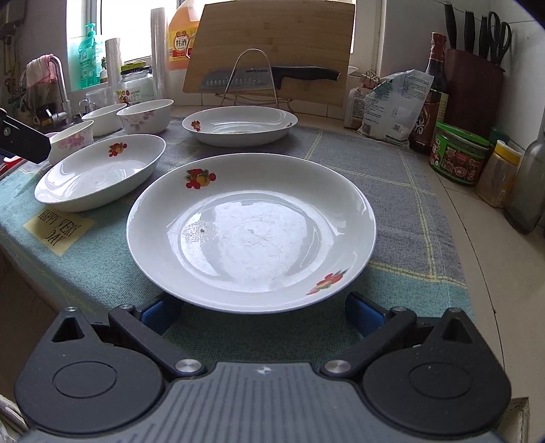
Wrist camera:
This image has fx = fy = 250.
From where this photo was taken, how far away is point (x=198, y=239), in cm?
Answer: 18.8 centimetres.
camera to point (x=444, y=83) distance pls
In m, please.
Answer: 0.305 metres.
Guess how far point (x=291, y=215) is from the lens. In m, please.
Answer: 0.211 metres.
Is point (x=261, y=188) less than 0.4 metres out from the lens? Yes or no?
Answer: Yes.
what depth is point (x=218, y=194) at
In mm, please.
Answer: 233 millimetres.
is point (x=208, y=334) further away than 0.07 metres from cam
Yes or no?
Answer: Yes.
